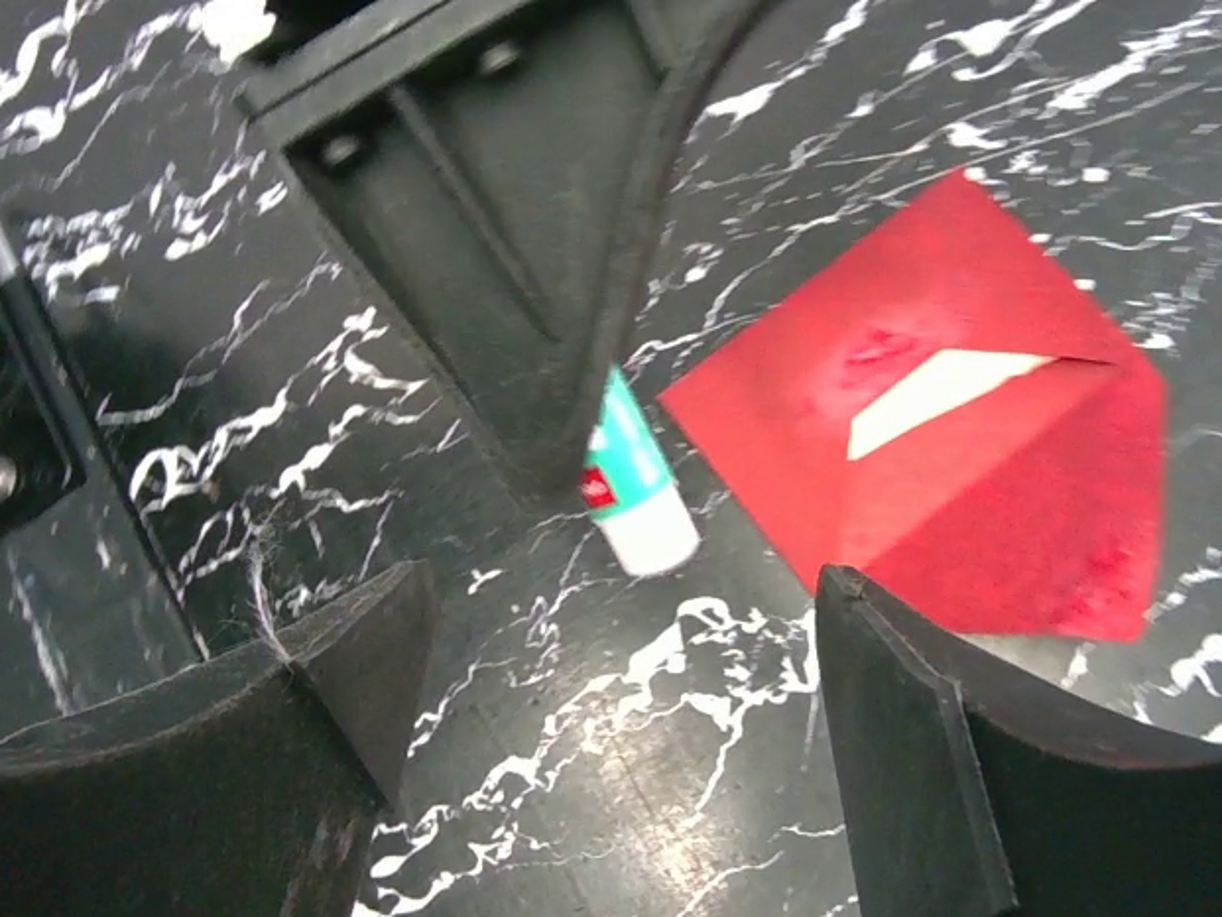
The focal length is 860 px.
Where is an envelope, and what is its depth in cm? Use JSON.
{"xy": [921, 422], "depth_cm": 35.0}
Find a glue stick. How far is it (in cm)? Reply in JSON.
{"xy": [630, 492], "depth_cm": 17.0}
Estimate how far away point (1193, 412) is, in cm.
33.6
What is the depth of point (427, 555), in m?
0.379
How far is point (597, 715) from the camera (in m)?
0.355
